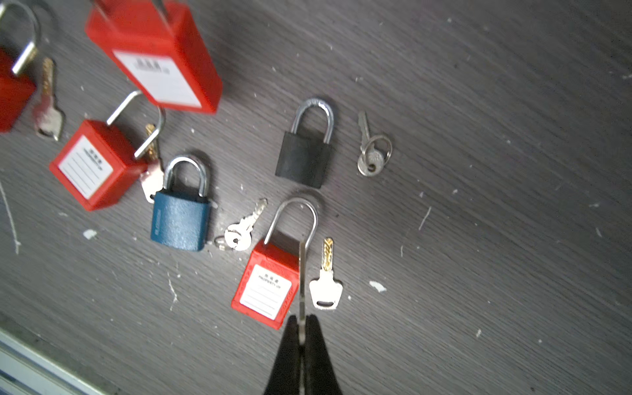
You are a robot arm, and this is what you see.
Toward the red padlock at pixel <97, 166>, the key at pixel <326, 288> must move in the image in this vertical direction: up.
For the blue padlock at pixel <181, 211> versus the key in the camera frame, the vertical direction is up.
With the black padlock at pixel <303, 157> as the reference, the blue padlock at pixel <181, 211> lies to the left in the picture.
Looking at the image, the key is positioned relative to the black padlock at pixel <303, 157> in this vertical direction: down.
